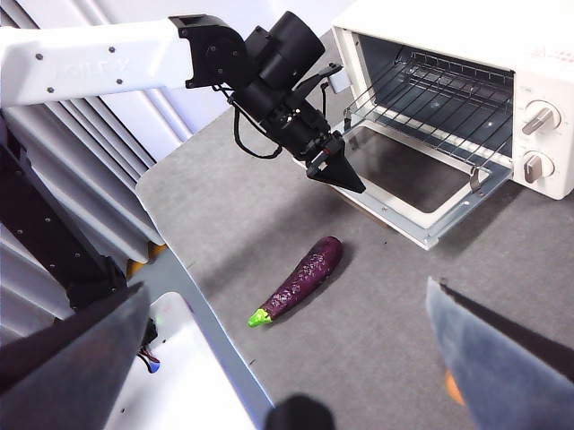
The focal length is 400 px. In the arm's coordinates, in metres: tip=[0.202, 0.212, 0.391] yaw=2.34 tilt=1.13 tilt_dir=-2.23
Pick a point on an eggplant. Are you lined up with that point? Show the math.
Eggplant: pixel (317, 264)
Spot straight below the gripper: below the picture
Offset right in the picture ≈ -0.068 m
Offset up in the picture ≈ 0.252 m
Picture right, in the arm's axes = (cos(yaw), sin(yaw)) = (cos(2.34), sin(2.34)) = (-0.696, 0.718)
Picture up, in the arm's axes = (-sin(yaw), cos(yaw)) = (-0.718, -0.696)
Move = offset right × picture right + offset up × picture up = -0.068 × (-0.696, 0.718) + 0.252 × (-0.718, -0.696) = (-0.134, -0.224) m
Goal = tip + move = (0.202, 0.212) + (-0.134, -0.224) = (0.068, -0.012) m
Length of the move = √((-0.134)² + (-0.224)²) = 0.261 m
Lined up (within 0.02 m)? 0.261 ≥ 0.02, so no
